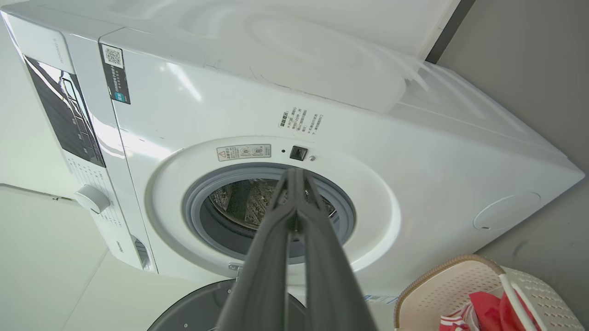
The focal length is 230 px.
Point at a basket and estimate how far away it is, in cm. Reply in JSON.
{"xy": [469, 274], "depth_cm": 41.8}
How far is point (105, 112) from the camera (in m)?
0.279
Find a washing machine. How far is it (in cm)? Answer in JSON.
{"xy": [207, 94], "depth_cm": 25.9}
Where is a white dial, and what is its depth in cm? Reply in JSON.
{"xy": [90, 198], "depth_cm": 38.1}
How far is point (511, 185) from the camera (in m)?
0.346
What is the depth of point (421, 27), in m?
0.733
